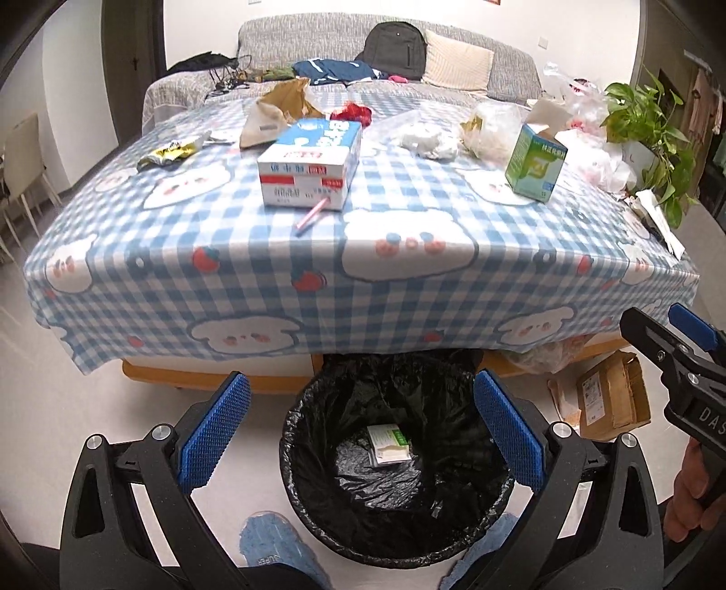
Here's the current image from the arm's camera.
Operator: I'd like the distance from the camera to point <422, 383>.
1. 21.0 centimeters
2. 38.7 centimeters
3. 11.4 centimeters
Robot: 2
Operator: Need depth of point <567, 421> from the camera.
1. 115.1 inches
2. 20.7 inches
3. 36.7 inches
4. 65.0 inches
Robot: 2
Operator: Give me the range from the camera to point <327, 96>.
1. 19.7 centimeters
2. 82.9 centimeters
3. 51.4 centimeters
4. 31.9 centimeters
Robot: 3
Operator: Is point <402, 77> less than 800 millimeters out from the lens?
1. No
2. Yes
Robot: 1
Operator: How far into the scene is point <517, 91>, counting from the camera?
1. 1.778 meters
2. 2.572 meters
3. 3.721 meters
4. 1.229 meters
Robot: 4
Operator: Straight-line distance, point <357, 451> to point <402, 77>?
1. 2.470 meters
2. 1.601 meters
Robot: 2
